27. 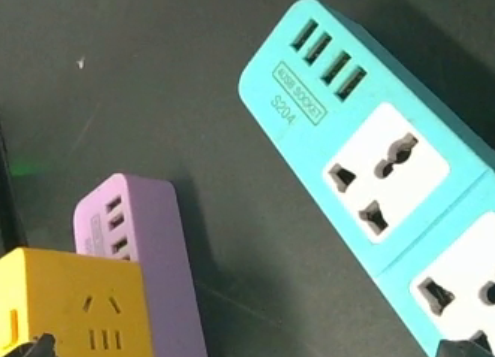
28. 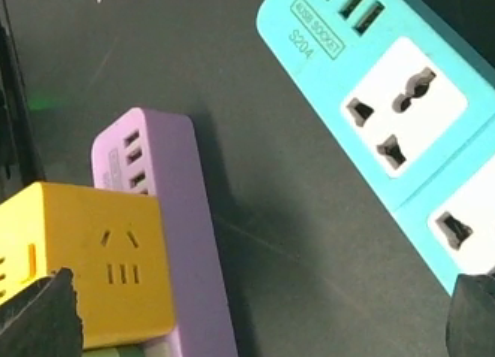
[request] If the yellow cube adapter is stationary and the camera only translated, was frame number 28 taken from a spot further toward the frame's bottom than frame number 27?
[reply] yes
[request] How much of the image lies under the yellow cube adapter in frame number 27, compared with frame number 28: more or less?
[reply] less
